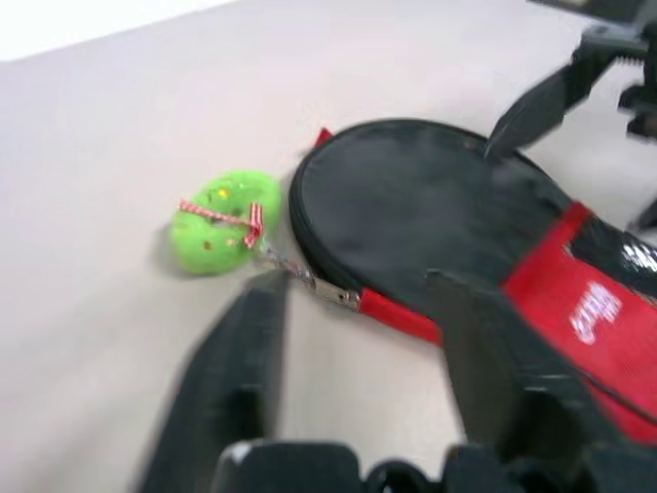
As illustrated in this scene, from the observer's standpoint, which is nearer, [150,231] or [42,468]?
[42,468]

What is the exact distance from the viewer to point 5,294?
203mm

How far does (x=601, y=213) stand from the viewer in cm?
27.7

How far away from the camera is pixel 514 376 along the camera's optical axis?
0.070 meters

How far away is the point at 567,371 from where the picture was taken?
72 millimetres

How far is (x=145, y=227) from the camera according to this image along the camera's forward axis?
9.49 inches

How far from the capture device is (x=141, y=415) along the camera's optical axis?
169 mm

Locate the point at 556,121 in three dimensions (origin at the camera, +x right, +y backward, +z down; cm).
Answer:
(12.3, -21.6, -6.8)

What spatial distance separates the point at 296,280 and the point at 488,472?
16.6cm

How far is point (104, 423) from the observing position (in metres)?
0.167

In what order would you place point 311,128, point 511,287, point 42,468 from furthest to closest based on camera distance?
point 311,128 → point 511,287 → point 42,468

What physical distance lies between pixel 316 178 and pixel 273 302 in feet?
0.593

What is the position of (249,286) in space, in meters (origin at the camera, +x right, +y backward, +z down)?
(-0.017, -0.088, 0.008)

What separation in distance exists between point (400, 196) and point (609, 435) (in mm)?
197

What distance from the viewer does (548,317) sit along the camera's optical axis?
19.8 centimetres

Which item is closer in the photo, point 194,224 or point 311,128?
point 194,224

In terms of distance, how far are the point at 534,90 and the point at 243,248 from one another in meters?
0.171

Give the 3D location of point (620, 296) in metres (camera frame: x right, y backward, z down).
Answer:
(0.145, -0.199, 0.024)

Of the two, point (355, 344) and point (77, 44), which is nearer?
point (355, 344)

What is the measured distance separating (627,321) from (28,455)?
26.6 centimetres

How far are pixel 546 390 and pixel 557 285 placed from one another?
154 millimetres

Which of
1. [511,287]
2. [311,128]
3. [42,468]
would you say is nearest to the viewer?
[42,468]

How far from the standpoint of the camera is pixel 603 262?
21.9cm
